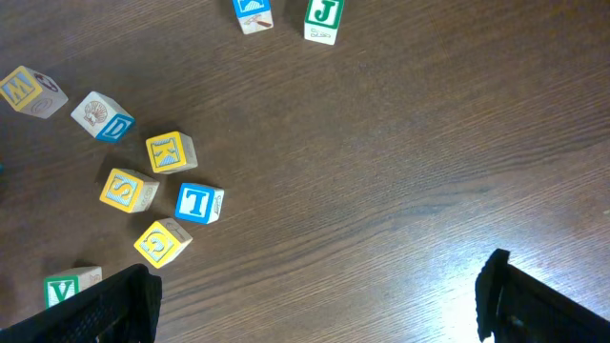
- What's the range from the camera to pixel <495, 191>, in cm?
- I'd estimate 29 cm.
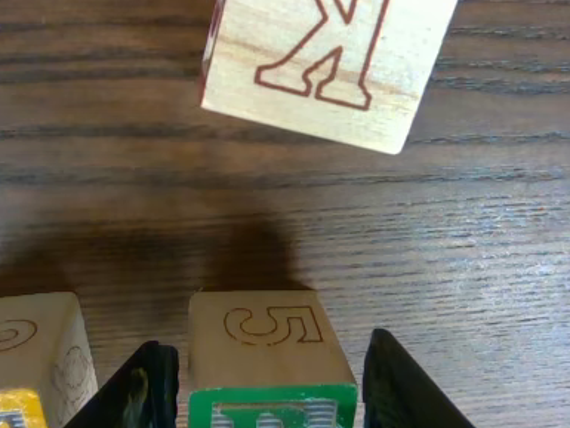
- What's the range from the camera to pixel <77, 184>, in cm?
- I'd estimate 10 cm.
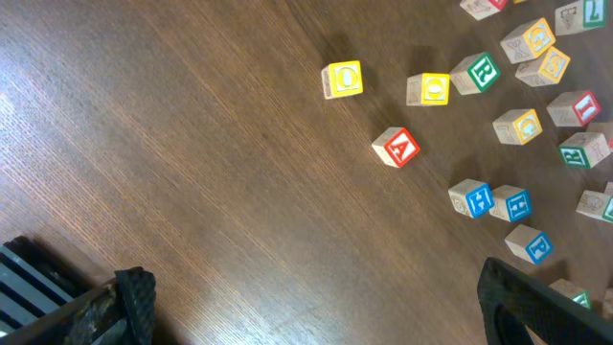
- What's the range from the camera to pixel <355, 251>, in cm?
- I'd estimate 35 cm.
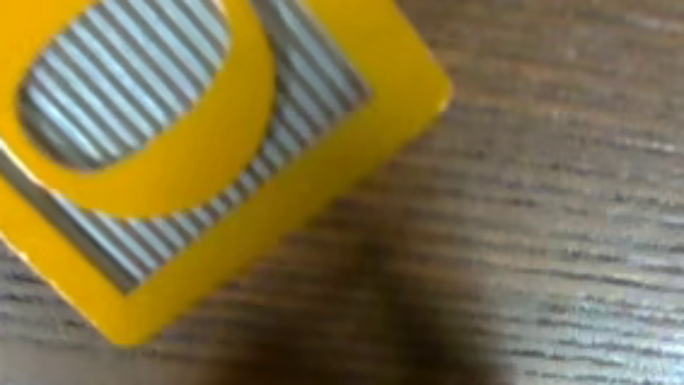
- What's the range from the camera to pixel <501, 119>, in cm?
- I'd estimate 8 cm.
